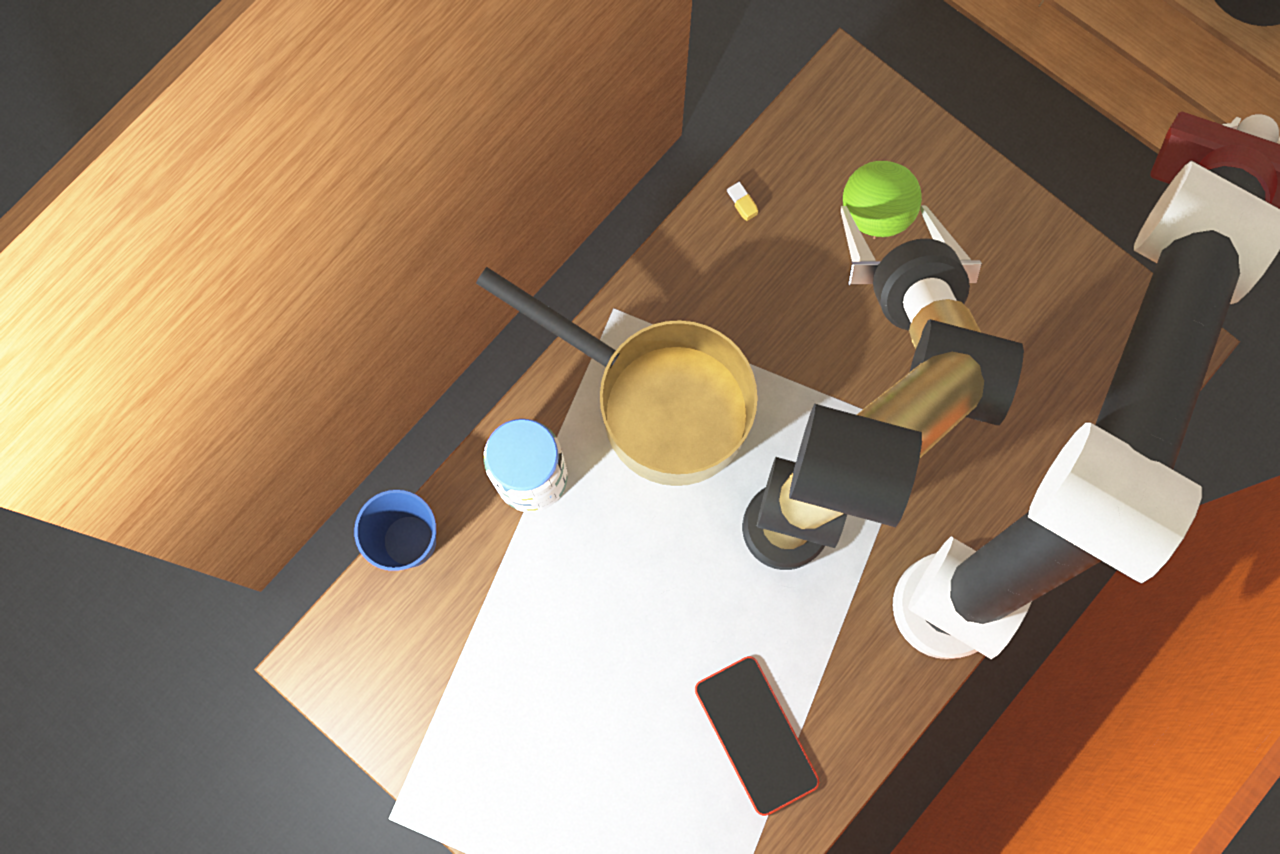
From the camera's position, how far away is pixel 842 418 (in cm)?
101.1

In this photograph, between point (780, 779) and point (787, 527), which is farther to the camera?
point (780, 779)

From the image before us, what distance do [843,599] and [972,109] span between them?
3.919 feet

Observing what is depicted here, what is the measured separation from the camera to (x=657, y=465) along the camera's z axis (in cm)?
159.9

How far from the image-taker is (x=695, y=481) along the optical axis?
1.581 m

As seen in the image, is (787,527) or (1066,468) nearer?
(1066,468)

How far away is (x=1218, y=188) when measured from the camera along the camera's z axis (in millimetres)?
1196

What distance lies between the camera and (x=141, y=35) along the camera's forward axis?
2.466 meters

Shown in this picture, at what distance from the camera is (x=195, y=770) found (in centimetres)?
221.7

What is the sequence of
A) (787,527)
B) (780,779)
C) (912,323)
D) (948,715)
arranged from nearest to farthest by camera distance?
(912,323), (787,527), (780,779), (948,715)

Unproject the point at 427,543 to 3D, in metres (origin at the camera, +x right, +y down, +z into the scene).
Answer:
(-0.238, 0.130, 1.581)

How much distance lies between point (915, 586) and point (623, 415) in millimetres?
377

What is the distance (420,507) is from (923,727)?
0.599m

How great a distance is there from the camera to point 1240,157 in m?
1.269

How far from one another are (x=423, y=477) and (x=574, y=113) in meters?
0.703

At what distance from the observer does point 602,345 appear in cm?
153.2

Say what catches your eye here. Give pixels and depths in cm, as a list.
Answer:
- phone (756, 736): 153.5 cm
- cup (395, 530): 158.4 cm

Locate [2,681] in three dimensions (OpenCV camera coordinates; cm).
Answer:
(-101.3, 40.4, 224.3)
